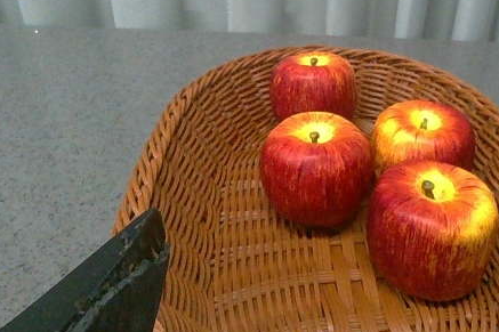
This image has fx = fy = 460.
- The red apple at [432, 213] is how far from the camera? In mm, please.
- 221 millimetres.
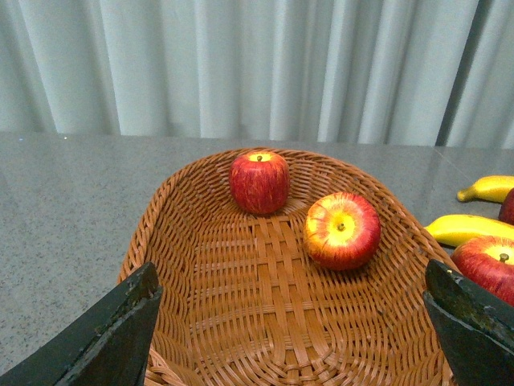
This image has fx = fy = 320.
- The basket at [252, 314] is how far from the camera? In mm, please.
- 256 millimetres.
